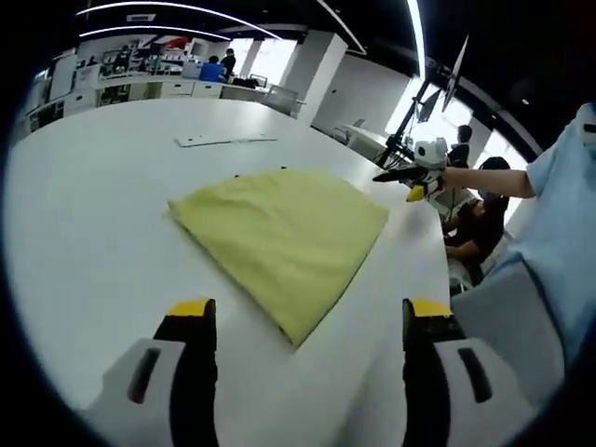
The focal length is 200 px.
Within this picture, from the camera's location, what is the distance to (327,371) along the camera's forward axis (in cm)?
12.5

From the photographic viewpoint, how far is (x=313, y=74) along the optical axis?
10.665 feet

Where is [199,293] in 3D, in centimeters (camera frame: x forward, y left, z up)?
(13.8, 9.0, -6.3)

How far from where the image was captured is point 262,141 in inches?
19.04

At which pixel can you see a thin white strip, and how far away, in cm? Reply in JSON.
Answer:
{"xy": [225, 142], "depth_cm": 39.4}

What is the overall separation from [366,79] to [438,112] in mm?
1900

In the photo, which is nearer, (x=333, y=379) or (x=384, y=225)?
(x=333, y=379)

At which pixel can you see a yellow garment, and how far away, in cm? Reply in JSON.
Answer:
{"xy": [279, 233], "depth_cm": 22.7}

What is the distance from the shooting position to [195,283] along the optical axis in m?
0.143

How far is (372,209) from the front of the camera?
393mm

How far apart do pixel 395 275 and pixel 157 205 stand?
1.084 feet

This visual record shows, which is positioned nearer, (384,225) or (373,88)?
(384,225)

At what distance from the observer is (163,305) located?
0.370 feet

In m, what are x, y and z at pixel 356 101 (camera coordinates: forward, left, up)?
(4.106, -1.201, 2.870)

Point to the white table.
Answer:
(84, 233)

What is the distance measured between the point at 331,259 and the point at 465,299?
10.99 inches

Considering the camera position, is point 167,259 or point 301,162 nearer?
point 167,259

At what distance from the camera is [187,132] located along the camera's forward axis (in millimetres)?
362

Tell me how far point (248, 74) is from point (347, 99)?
3.021m

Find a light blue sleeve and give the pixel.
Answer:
[548,163]

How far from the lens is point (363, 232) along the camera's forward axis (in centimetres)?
31.0
